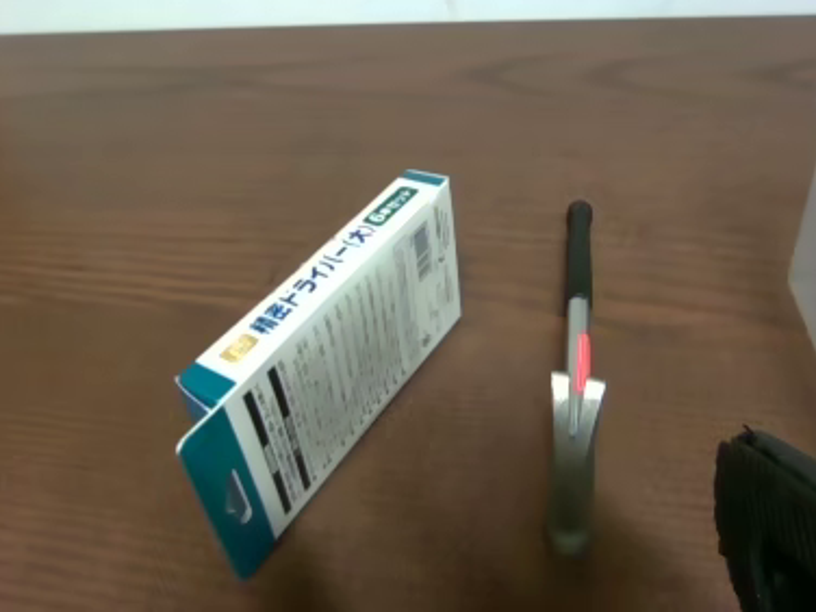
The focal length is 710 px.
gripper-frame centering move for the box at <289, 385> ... left: 2.4 centimetres, down: 7.7 centimetres
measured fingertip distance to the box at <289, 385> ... 13.8 centimetres
